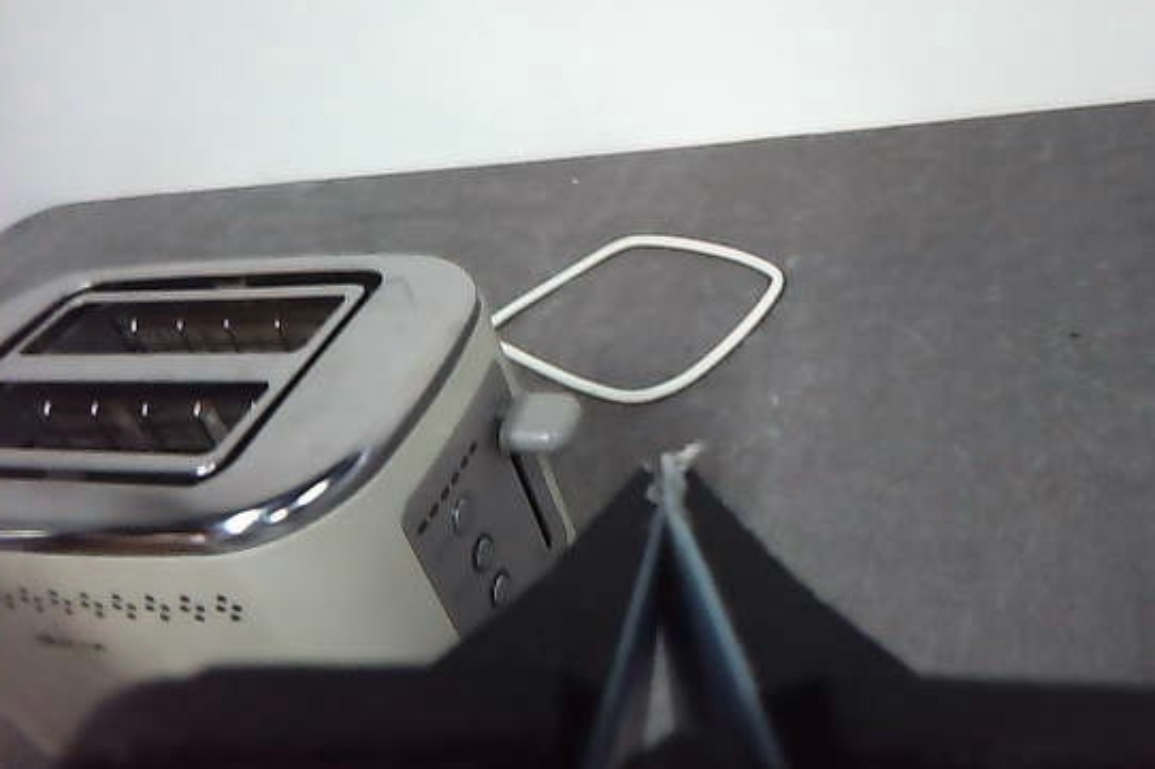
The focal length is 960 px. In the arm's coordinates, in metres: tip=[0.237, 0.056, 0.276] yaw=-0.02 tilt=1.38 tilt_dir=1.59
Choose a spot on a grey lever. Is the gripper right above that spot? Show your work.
Grey lever: at (540, 418)
Spot straight below the gripper: below the picture
Error right in the picture ≈ -0.078 m
Error up in the picture ≈ 0.184 m
Picture right, in the arm's axes = (cos(yaw), sin(yaw)) = (cos(-0.02), sin(-0.02)) = (1.000, -0.020)
Picture up, in the arm's axes = (-sin(yaw), cos(yaw)) = (0.020, 1.000)
Move = error right · picture right + error up · picture up = -0.078 · (1.000, -0.020) + 0.184 · (0.020, 1.000) = (-0.074, 0.186) m
Goal = tip + move = (0.237, 0.056) + (-0.074, 0.186) = (0.163, 0.242) m
Length of the move = √((-0.074)² + 0.186²) = 0.200 m
Lined up (within 0.02 m)? 0.200 ≥ 0.02, so no
